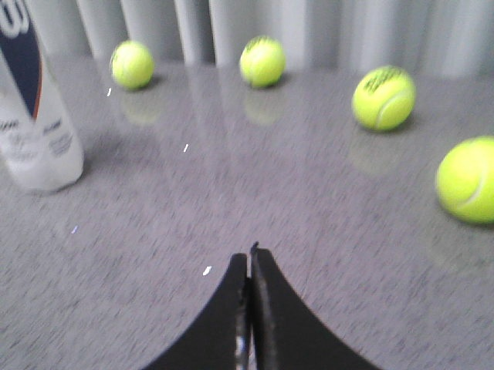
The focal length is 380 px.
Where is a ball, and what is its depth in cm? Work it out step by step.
Location: (383, 102)
Edge pixels: (363, 77), (405, 119)
Size in the image = sqrt((405 - 363)**2 + (119 - 77)**2) = 59 px
Physical size ~ 6.5 cm
Depth = focal length * physical size / size in the image = 380 * 6.5 / 59 = 41.9 cm
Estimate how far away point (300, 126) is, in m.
0.47
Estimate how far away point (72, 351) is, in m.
0.26
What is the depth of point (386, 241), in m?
0.31
